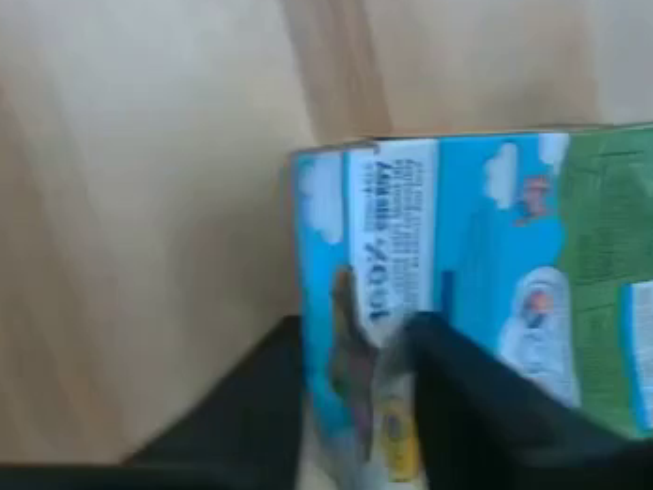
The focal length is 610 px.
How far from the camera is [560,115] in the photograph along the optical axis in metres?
0.16

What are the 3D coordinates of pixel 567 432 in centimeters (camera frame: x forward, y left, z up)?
(6.5, -2.5, -2.0)

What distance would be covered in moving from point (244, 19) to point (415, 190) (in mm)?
53

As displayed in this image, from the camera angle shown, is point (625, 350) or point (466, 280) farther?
point (625, 350)

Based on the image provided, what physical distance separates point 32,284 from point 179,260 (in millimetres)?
27

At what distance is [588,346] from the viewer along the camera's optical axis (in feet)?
0.39

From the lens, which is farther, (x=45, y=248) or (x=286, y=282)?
(x=286, y=282)

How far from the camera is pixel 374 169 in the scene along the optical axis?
9.3cm

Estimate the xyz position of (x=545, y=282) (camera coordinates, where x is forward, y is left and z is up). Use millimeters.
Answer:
(111, -39, -7)

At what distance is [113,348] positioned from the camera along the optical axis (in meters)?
0.12

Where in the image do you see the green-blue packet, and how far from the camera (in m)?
[516,263], 0.107 m

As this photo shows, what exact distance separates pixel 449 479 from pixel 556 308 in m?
0.05

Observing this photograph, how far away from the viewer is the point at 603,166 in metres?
0.11

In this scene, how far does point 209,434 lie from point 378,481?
0.154ft

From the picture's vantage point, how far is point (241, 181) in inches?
4.84

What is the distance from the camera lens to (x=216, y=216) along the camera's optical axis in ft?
0.40

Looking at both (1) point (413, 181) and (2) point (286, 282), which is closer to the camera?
(1) point (413, 181)

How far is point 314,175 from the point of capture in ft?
0.30
